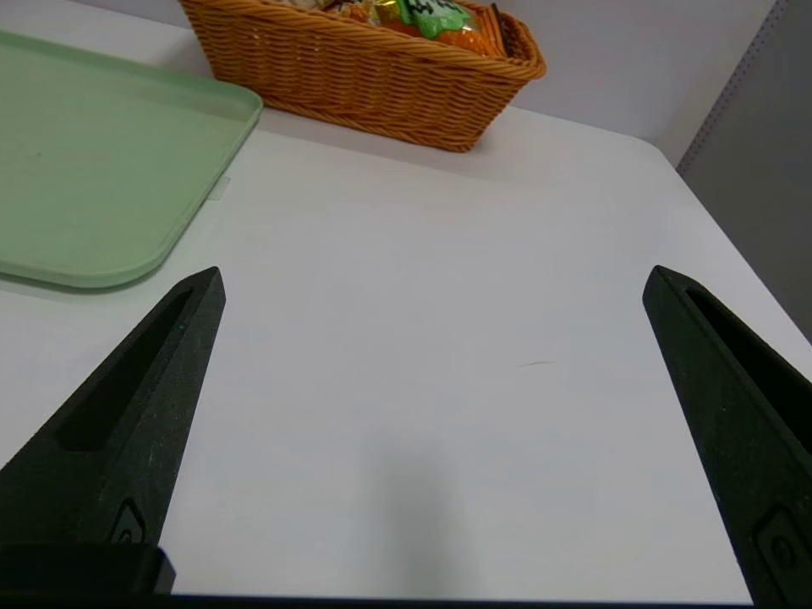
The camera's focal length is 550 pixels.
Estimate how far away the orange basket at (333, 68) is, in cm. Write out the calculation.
Physical size ≈ 24.9 cm
Opposite edges: (211, 66), (524, 85)
Size in the image = √((524 − 211)² + (85 − 66)²) = 314 px
Distance from the camera = focal length × physical size / size in the image = 550 × 24.9 / 314 = 43.6 cm
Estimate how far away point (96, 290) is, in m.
0.260
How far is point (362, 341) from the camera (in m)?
0.271
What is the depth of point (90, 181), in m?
0.322
